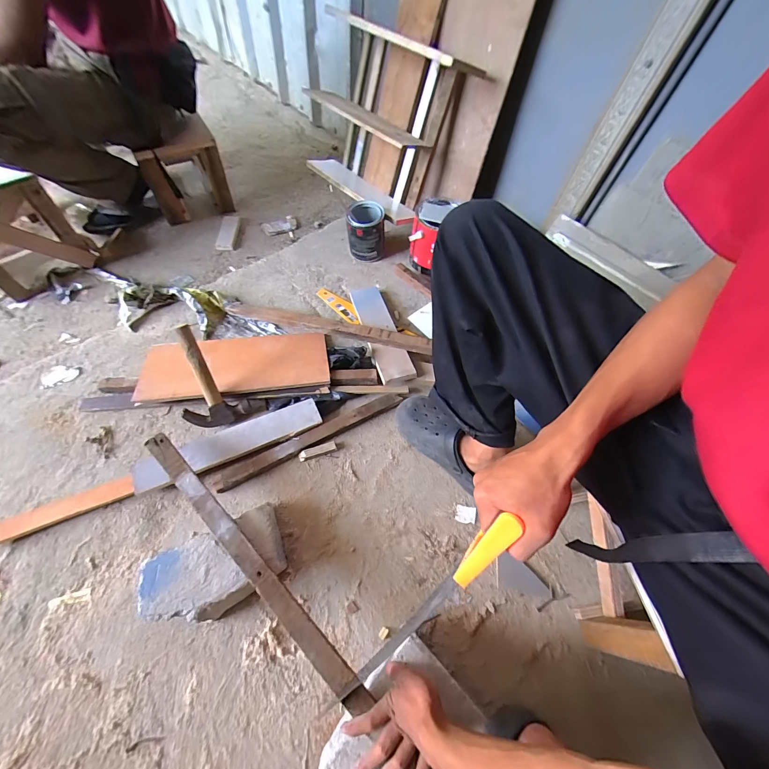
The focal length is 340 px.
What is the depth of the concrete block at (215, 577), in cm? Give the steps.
Edges: (137, 607), (283, 542)
Actual size ≈ 26.8 cm
Size in the image = √((283 - 137)² + (607 - 542)²) = 160 px
Depth = focal length × actual size / size in the image = 340 × 26.8 / 160 = 57.0 cm
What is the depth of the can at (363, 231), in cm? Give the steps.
Edges: (365, 201), (364, 262)
Actual size ≈ 18.0 cm
Size in the image = √((365 - 364)² + (262 - 201)²) = 61 px
Depth = focal length × actual size / size in the image = 340 × 18.0 / 61 = 100.3 cm
